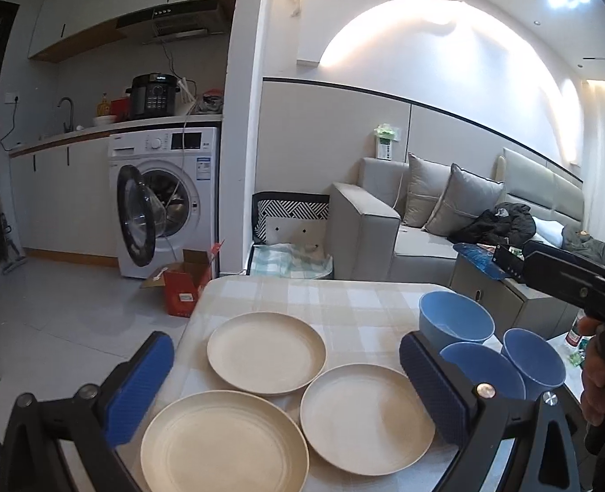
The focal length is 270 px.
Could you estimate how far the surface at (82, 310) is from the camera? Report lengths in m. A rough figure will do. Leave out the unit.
1.01
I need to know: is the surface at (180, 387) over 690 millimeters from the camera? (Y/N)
N
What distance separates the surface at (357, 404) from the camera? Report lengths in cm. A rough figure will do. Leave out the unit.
34
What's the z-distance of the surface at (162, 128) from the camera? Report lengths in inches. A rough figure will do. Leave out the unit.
44
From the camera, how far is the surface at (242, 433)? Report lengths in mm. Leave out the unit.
279
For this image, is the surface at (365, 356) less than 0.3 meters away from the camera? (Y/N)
N
